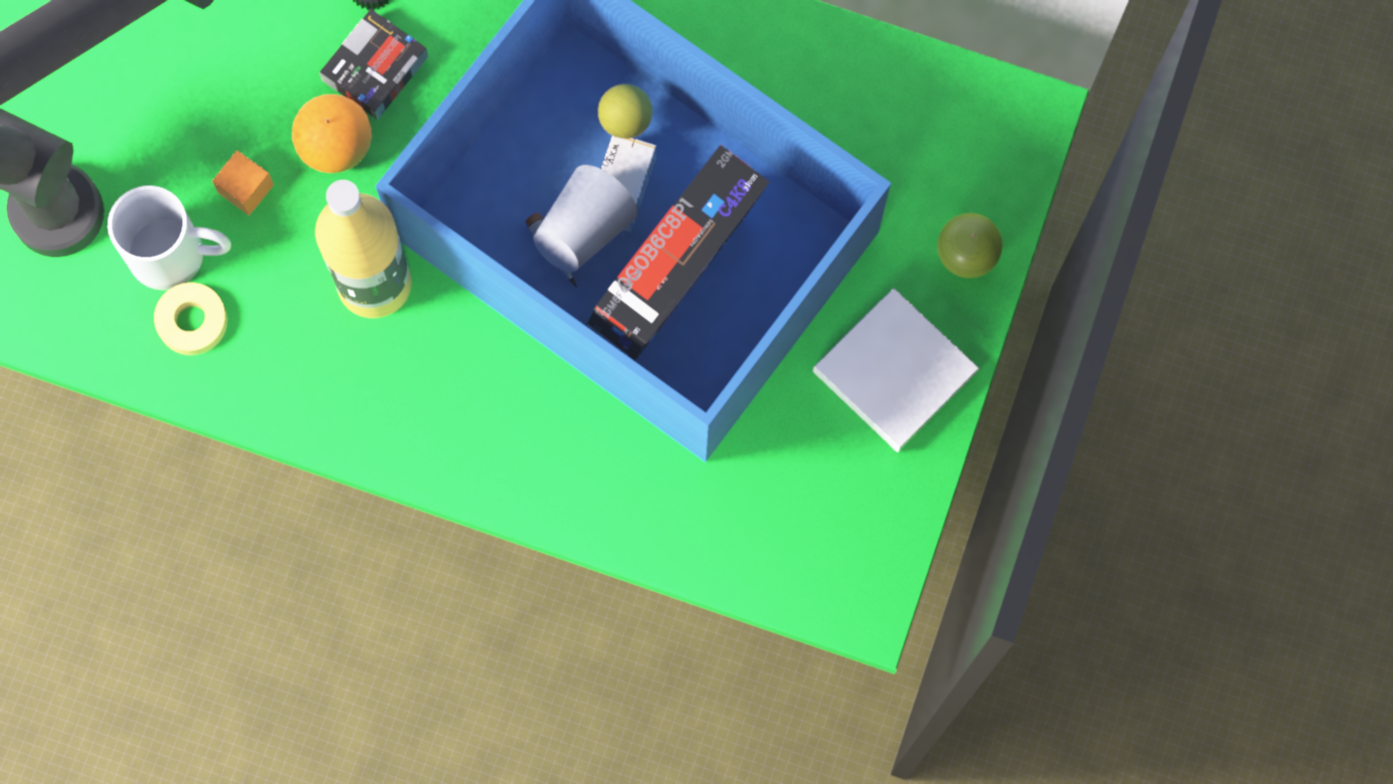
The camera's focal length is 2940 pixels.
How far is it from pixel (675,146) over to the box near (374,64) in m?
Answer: About 0.32 m, straight-line.
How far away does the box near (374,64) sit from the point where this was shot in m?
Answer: The camera is 3.03 m from the box near (374,64).
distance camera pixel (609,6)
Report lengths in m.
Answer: Looks like 2.93 m.
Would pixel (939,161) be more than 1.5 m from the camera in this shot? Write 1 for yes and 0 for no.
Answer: 1
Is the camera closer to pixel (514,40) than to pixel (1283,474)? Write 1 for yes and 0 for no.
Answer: 1
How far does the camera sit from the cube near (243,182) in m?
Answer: About 2.98 m.
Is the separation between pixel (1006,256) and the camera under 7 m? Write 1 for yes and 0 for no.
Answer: 1
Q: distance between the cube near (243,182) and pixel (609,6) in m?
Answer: About 0.41 m, straight-line.
